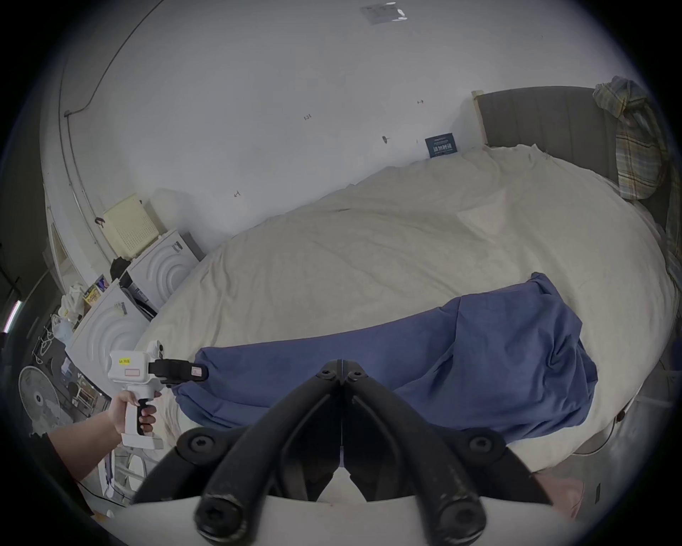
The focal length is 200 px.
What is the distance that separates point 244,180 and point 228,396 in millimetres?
1241

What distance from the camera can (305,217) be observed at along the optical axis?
2.712 feet

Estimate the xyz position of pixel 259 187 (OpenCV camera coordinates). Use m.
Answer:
(-0.512, -0.544, 1.133)

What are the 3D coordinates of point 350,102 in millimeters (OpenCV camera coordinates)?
(52, -900, 818)

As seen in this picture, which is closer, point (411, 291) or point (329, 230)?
point (411, 291)

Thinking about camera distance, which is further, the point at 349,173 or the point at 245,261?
the point at 349,173

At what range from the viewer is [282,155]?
3.313ft

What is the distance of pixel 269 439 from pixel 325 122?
3.976 feet

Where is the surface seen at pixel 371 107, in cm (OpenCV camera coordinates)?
(16.3, -87.8, 82.4)

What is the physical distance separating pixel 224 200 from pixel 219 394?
131.2 cm

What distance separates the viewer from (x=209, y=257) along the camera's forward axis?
3.790ft

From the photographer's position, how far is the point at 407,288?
12.01 inches

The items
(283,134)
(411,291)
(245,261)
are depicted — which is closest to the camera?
(411,291)

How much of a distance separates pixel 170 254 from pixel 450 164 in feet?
5.744

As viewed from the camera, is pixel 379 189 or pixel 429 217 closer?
pixel 429 217

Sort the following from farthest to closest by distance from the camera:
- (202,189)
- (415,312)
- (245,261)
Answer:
(202,189)
(245,261)
(415,312)

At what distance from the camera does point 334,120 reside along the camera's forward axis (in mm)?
885

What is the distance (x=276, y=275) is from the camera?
1.667ft

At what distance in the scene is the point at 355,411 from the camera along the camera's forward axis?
73 millimetres

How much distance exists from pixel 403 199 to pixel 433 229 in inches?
8.24

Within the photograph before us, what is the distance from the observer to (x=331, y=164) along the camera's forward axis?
3.397 feet

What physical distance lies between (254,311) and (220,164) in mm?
1163

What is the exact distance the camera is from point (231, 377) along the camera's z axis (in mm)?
286
